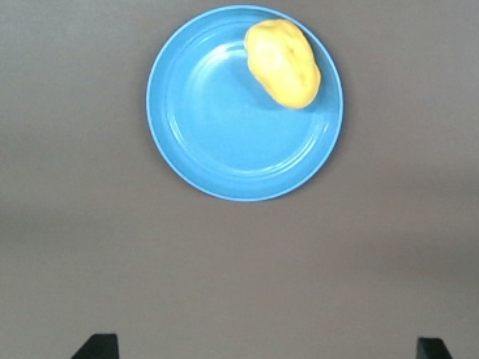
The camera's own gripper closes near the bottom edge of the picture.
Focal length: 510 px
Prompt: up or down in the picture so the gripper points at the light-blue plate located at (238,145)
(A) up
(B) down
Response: (A)

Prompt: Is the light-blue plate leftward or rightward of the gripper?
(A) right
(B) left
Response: (B)

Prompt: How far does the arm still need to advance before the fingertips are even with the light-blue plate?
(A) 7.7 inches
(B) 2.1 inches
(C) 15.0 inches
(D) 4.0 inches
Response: (C)

